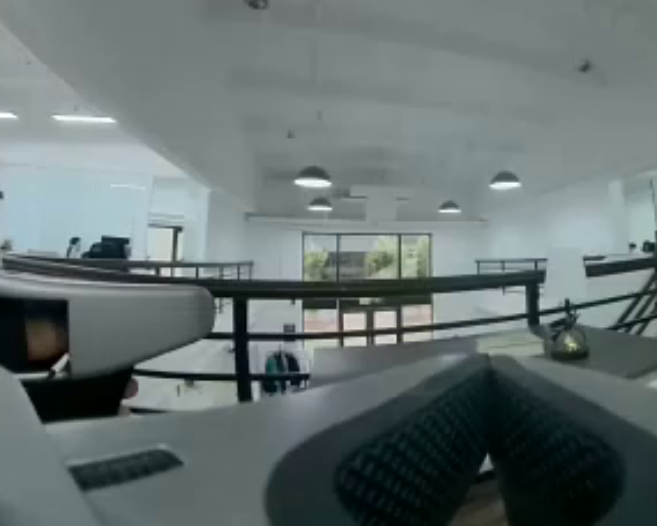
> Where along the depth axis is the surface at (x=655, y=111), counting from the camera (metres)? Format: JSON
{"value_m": 2.667}
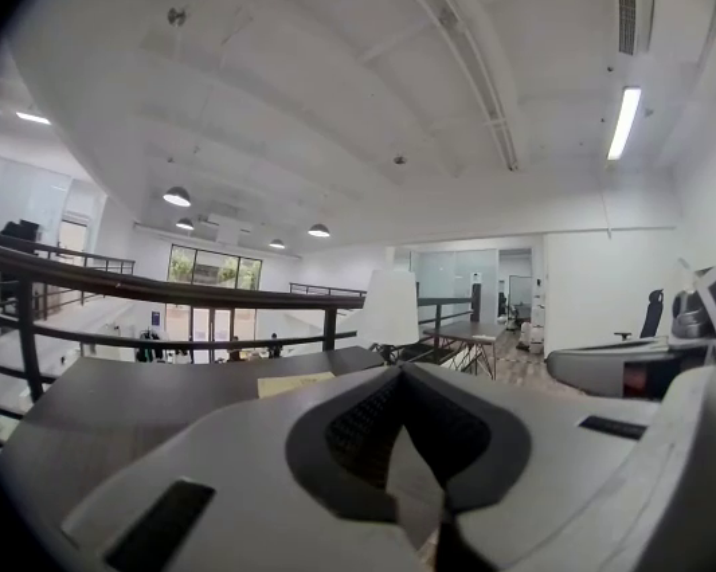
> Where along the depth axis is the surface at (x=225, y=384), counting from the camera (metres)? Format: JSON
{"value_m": 0.565}
